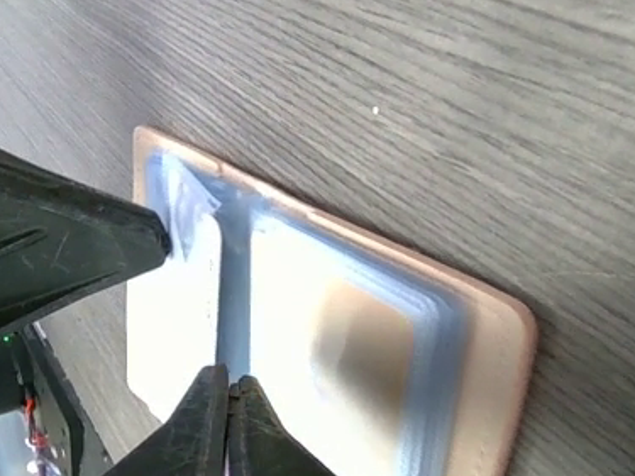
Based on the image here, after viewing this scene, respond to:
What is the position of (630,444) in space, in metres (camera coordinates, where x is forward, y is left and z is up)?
(0.102, -0.047, -0.031)

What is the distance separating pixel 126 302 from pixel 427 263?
17.7 cm

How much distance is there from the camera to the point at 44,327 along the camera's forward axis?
0.411m

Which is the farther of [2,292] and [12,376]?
[12,376]

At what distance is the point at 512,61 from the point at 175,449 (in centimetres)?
7.8

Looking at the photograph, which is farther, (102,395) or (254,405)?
(102,395)

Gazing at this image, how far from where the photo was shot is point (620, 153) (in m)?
0.098

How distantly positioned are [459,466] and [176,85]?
0.133 meters

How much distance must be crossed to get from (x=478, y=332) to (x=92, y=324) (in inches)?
9.61

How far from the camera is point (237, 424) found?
104mm

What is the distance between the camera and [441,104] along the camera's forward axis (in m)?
0.121

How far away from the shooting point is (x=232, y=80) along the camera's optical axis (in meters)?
0.174

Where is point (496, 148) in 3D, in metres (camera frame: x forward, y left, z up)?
(0.113, -0.029, 0.014)

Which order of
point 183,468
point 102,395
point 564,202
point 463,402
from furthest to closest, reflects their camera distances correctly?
point 102,395 > point 463,402 > point 564,202 > point 183,468

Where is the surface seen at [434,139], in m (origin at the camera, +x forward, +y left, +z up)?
(0.124, -0.020, 0.017)

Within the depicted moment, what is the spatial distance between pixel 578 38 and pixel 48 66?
0.837 feet

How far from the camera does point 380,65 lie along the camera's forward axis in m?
0.131

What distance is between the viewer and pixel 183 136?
0.201 meters

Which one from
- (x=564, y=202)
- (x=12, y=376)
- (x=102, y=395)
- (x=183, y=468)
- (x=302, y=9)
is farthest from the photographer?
(x=12, y=376)

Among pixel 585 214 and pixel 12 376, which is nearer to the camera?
pixel 585 214

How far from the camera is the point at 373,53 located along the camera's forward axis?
0.132 metres

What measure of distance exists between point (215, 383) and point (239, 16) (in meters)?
0.091

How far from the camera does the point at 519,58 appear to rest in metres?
0.108
